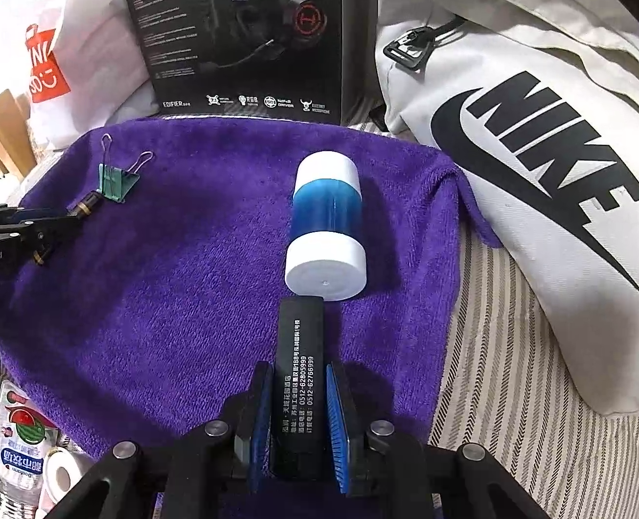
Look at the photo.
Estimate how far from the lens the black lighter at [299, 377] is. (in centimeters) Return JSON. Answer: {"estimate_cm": 11.2}
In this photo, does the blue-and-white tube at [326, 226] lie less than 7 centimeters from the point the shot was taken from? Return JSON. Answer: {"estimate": false}
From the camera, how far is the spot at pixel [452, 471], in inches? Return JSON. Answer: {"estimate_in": 2.3}
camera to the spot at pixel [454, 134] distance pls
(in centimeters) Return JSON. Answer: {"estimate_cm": 14.8}
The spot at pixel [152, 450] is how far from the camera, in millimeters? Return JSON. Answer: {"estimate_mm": 60}
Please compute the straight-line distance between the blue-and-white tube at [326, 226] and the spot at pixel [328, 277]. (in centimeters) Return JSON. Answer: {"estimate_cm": 2.2}
